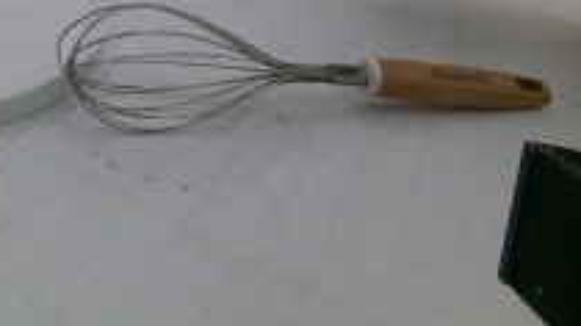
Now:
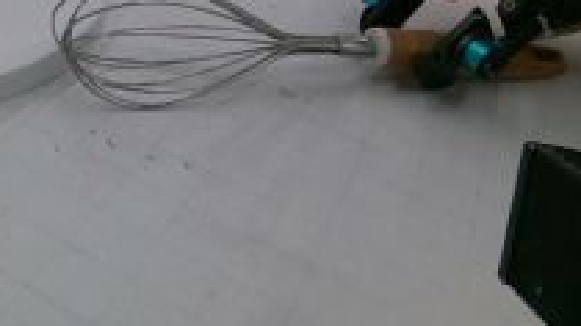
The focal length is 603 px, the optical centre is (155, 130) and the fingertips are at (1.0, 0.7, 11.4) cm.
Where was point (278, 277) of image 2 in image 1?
[273, 296]
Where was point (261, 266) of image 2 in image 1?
[257, 286]
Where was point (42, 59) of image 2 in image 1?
[47, 84]
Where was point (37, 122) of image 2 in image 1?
[41, 145]
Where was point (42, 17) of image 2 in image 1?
[48, 44]
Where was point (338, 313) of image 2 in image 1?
out of view
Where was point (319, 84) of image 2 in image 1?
[314, 111]
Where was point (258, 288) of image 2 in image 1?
[254, 307]
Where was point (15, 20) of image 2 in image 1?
[21, 46]
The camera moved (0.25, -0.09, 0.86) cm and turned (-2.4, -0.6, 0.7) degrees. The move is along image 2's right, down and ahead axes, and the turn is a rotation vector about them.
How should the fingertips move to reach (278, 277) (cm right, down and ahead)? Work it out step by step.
Same point in image 1: (273, 296)
Lens distortion: small
With the camera's turn undone = (273, 296) rotated by (2.4, 0.6, -0.7) degrees = (280, 268)
Shift in y = 268 - 277 = -9 px, too small to triangulate
Depth ~ 19.7 cm
Right of the camera = (x - centre x) * depth / focal length = (278 - 155) * 19.7 / 603 = 4.0 cm
Down from the camera = (y - centre y) * depth / focal length = (277 - 130) * 19.7 / 603 = 4.8 cm
Offset = (right, down, depth) - fingertips = (4.0, 4.8, 19.7) - (1.0, 0.7, 11.4) = (3.0, 4.1, 8.3) cm
Is that point where the fingertips would close? no
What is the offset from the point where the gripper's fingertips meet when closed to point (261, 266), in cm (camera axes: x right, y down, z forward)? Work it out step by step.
Same point in image 1: (257, 286)
Lens distortion: small
With the camera's turn undone = (257, 286) rotated by (2.4, 0.6, -0.7) degrees = (264, 258)
Shift in y = 258 - 266 = -8 px, too small to triangulate
Depth ~ 19.9 cm
Right of the camera = (x - centre x) * depth / focal length = (261 - 155) * 19.9 / 603 = 3.5 cm
Down from the camera = (y - centre y) * depth / focal length = (266 - 130) * 19.9 / 603 = 4.5 cm
Offset = (right, down, depth) - fingertips = (3.5, 4.5, 19.9) - (1.0, 0.7, 11.4) = (2.5, 3.8, 8.5) cm
Is that point where the fingertips would close? no
